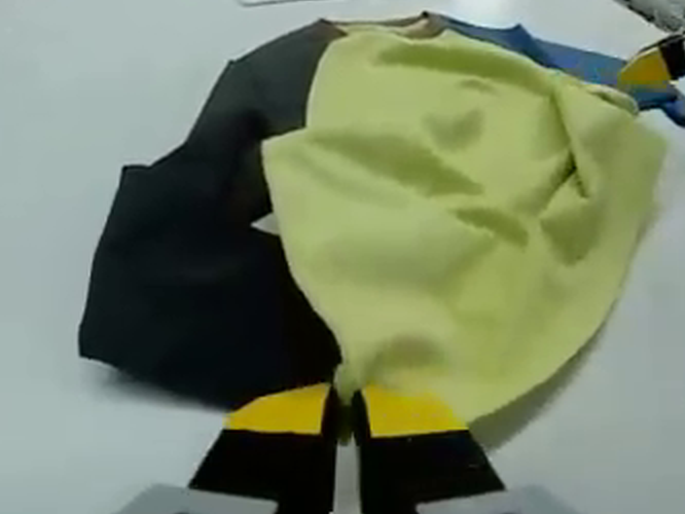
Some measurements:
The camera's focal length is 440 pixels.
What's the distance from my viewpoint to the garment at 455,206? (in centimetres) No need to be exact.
From the lens, the garment at 455,206 is about 20 cm away.
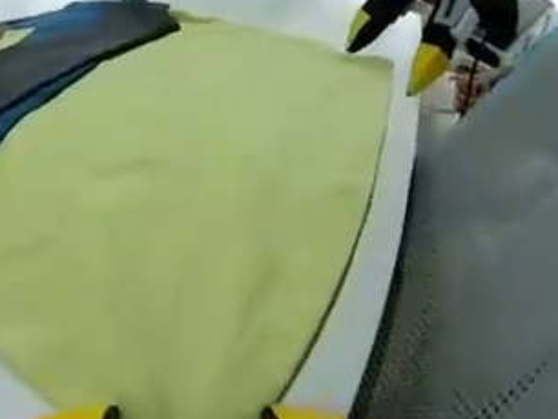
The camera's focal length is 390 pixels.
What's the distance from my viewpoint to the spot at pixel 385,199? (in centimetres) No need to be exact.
From the lens, the spot at pixel 385,199 is about 22 cm away.
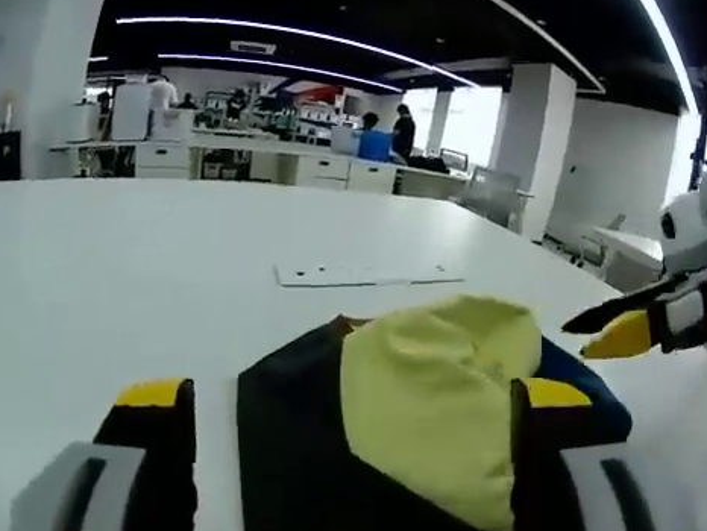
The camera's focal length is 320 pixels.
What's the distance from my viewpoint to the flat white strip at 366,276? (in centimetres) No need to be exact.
From the lens, the flat white strip at 366,276 is about 43 cm away.
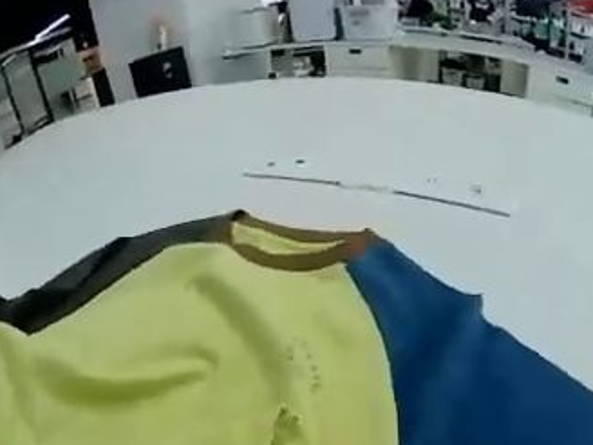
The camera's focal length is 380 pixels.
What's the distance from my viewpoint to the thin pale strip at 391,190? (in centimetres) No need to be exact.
From the lens, the thin pale strip at 391,190 is about 38 cm away.
